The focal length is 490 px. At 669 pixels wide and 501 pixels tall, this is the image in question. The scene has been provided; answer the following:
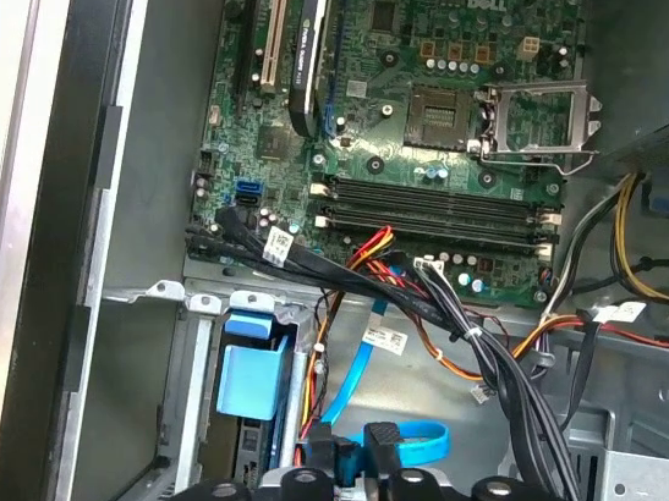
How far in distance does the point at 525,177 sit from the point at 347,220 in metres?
0.123

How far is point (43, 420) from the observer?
0.168m

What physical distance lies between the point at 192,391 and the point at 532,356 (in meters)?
0.205

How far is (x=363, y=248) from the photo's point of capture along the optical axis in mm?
262

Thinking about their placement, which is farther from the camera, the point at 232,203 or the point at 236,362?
the point at 232,203

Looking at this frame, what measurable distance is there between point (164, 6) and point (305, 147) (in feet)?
0.397

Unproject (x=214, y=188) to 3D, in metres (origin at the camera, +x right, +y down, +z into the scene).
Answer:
(-0.082, -0.042, 0.332)

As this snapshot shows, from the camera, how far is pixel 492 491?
10.6 cm

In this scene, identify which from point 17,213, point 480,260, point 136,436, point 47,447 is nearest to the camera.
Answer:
point 47,447

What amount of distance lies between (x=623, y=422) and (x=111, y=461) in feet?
0.835

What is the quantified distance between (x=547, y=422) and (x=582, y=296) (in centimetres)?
12.6

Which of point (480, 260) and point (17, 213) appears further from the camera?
point (17, 213)

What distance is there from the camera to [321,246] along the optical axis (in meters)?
0.326

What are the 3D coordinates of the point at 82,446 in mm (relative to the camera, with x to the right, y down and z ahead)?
(-118, 92, 220)

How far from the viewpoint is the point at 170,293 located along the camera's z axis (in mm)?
184

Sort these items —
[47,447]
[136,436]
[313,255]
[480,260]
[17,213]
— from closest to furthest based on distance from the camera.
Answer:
[47,447] < [313,255] < [136,436] < [480,260] < [17,213]

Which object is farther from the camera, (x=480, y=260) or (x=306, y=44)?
(x=480, y=260)

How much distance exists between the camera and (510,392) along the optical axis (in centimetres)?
24.4

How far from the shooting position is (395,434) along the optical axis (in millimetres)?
148

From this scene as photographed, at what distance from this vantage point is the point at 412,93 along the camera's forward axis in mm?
332

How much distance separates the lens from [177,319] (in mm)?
340

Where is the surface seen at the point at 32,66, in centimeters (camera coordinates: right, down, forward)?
(-23.0, -14.0, 36.0)

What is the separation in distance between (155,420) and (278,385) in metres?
0.173
